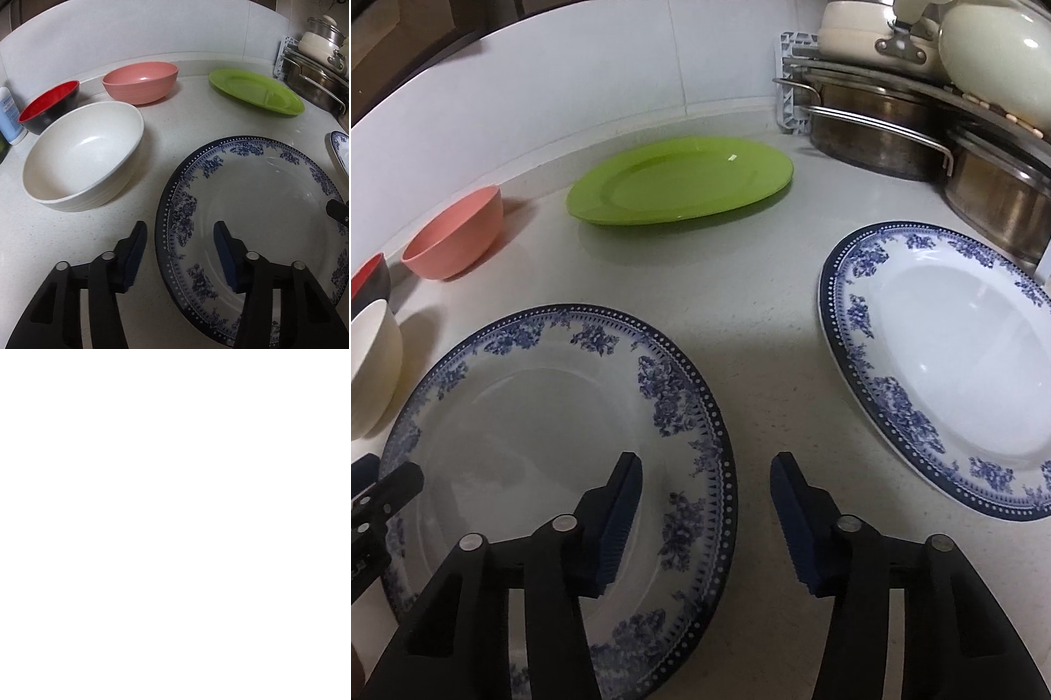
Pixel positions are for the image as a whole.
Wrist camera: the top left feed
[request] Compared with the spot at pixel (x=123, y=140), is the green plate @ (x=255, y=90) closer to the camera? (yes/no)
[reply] no
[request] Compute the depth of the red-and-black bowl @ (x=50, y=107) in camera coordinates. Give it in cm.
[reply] Approximately 16.2cm.
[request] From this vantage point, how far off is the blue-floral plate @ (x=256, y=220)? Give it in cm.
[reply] About 13.0cm from the camera.
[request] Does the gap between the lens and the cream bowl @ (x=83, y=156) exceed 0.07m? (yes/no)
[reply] yes
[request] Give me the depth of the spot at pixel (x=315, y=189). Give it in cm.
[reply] I'd estimate 14.1cm.
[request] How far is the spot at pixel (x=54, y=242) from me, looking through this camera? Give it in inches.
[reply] It's about 4.7in away.
